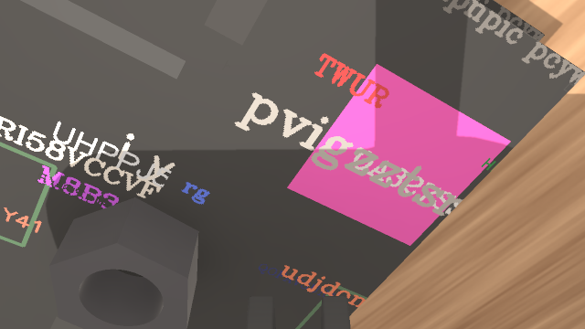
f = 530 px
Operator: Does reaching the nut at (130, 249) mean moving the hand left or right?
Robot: Pretty sure it's left.
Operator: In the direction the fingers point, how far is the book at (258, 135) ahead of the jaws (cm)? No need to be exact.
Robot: 2 centimetres.
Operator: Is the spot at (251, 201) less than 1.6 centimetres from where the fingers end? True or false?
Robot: false
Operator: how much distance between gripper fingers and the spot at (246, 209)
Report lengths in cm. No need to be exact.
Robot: approx 3 centimetres
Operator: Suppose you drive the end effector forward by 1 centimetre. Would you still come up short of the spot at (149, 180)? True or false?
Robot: true
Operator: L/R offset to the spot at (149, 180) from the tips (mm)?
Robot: It's 37 millimetres left.
